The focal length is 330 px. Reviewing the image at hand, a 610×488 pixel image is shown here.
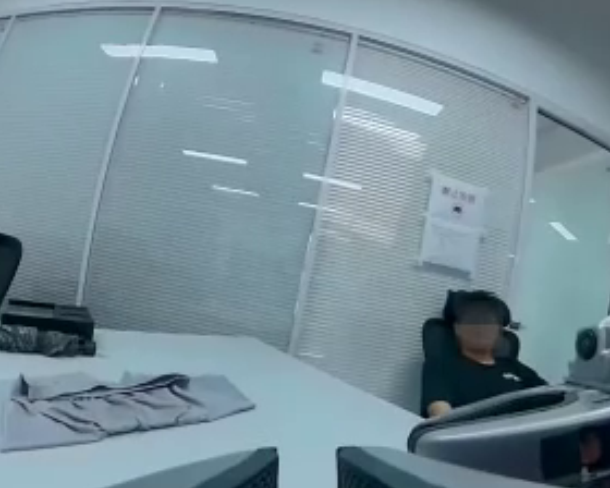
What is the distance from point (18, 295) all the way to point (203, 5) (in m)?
1.837

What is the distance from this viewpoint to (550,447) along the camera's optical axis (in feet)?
0.334

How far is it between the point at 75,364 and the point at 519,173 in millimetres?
2131

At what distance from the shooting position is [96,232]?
1.467 meters

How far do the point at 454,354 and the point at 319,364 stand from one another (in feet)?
2.032

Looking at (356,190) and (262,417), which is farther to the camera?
(356,190)

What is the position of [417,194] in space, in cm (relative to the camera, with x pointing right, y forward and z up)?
(55.5, 159.6, 25.1)

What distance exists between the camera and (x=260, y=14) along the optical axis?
5.269 feet

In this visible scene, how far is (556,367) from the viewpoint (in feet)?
5.365

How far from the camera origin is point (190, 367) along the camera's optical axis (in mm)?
842

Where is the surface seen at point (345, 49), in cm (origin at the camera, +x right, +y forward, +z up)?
(21.0, 164.1, 103.8)

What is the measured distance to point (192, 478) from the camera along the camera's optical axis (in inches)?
3.00

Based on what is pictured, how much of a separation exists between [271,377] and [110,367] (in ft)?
1.441

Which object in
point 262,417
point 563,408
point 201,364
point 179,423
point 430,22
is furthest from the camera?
point 430,22

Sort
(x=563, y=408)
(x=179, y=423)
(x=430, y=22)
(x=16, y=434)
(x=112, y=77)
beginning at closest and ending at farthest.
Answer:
(x=563, y=408) → (x=16, y=434) → (x=179, y=423) → (x=112, y=77) → (x=430, y=22)

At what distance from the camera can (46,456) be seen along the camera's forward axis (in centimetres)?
32.1

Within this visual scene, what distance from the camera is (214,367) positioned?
89.2 centimetres

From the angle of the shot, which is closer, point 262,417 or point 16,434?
point 16,434

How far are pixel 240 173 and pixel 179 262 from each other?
508mm

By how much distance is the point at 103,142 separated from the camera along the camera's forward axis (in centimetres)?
150.8

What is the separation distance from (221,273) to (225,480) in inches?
57.56

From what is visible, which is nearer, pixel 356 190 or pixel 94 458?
pixel 94 458

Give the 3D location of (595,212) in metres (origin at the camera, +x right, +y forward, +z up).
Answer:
(1.875, 1.741, 0.262)
